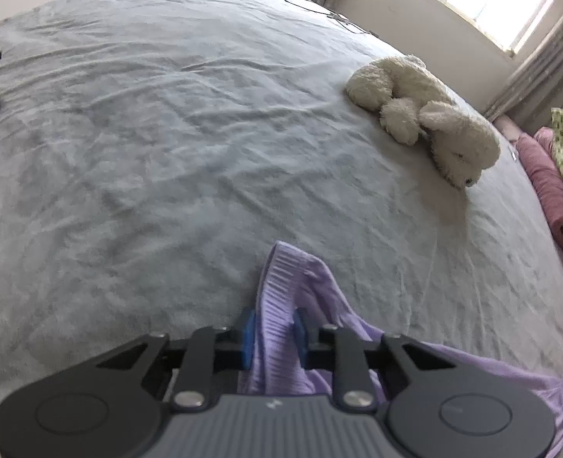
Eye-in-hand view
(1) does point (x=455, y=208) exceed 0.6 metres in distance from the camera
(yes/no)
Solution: No.
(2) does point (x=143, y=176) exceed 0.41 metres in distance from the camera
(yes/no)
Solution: No.
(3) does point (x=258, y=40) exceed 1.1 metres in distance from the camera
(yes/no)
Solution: No.
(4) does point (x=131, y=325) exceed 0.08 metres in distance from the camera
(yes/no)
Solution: Yes.
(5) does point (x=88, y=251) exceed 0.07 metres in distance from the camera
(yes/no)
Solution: Yes.
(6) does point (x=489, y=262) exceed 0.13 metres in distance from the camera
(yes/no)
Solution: Yes.
